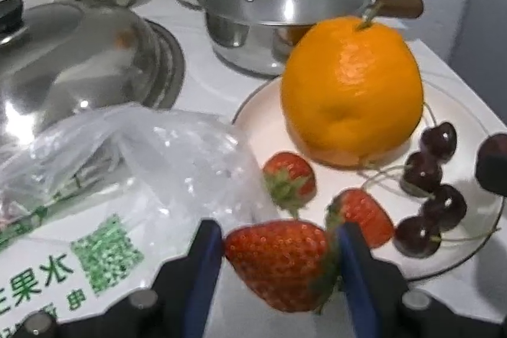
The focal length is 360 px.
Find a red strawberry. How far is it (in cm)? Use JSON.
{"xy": [279, 267], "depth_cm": 10.3}
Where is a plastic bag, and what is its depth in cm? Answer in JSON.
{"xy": [54, 233], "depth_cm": 20.4}
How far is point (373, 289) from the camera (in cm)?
8.2
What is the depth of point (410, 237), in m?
0.18
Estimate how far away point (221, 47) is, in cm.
32.1
